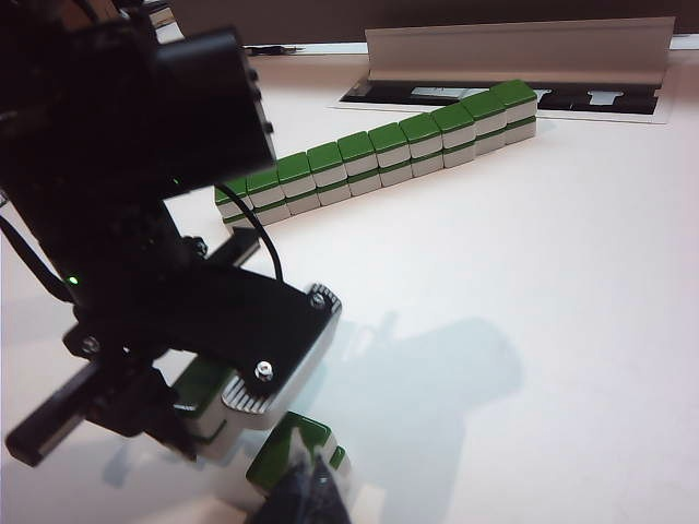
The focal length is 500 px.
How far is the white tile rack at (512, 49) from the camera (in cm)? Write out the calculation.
Physical size: about 35.8 cm
Edges: (368, 50), (666, 50)
Size in pixels = 666 - 368 = 298 px
Distance from the camera = focal length * physical size / size in pixels = 500 * 35.8 / 298 = 60.1 cm
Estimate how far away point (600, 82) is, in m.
0.548
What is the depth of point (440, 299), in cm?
38.3
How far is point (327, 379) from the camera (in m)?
0.357
